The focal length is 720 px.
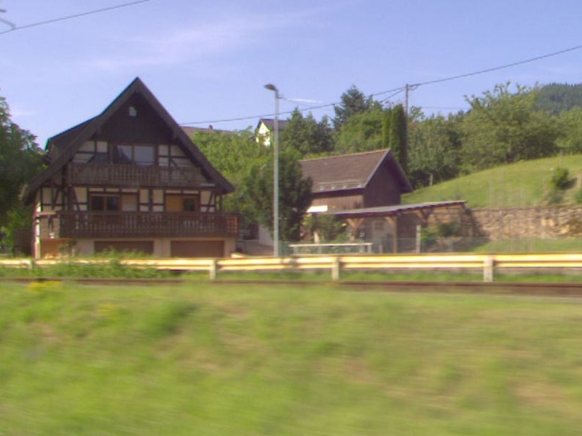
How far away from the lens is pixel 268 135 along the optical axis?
236ft

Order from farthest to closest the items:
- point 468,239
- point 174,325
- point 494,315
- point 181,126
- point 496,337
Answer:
point 181,126
point 468,239
point 174,325
point 494,315
point 496,337

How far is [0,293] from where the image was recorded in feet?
35.9

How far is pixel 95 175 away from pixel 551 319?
1362 inches

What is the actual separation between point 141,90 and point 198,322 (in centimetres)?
3346

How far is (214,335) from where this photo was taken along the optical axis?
751 centimetres

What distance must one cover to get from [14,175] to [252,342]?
43.5 m

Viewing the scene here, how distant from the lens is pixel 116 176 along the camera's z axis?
38.7 metres

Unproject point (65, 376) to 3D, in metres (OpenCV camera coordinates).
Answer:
(-2.09, 1.45, 7.09)

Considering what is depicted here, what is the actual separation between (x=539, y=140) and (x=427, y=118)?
15.5 meters

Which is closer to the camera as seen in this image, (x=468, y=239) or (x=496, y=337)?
(x=496, y=337)

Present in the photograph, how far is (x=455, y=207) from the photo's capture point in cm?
3662

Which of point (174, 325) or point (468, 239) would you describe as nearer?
point (174, 325)

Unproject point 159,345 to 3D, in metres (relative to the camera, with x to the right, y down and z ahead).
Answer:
(-1.36, 1.31, 7.83)

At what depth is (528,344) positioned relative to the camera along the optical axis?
5795 mm

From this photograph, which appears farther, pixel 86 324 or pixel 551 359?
pixel 86 324

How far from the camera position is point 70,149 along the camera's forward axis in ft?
124

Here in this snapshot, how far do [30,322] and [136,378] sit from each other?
3.14 m

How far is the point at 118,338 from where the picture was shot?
27.1 feet

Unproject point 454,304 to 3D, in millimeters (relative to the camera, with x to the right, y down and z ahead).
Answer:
(1611, 816, 6834)

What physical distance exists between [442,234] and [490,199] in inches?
257

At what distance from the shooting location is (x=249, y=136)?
70.6 metres

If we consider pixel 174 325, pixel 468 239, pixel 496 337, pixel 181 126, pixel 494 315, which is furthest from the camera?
pixel 181 126
